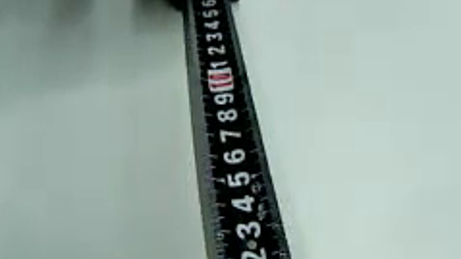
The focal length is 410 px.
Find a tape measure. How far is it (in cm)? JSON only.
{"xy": [247, 242], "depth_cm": 12.2}
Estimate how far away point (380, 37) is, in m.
0.212
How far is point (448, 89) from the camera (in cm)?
18.7
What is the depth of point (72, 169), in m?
0.162
